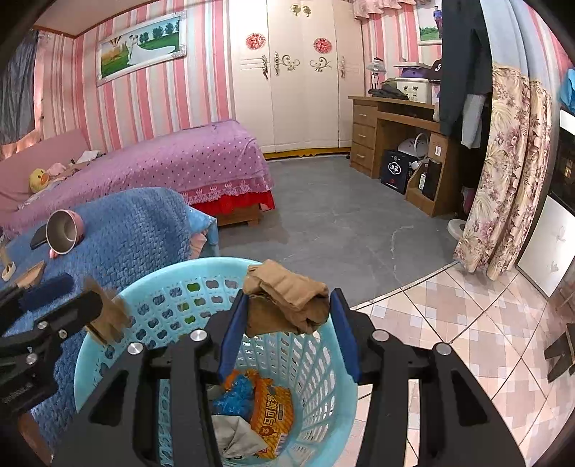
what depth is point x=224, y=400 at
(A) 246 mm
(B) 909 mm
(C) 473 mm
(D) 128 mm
(A) 246 mm
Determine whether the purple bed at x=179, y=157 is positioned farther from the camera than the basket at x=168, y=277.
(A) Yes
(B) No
(A) Yes
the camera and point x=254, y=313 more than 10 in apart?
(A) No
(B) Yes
(A) No
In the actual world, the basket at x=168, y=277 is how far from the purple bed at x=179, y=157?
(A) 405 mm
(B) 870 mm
(B) 870 mm
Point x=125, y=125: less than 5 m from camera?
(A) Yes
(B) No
(A) Yes
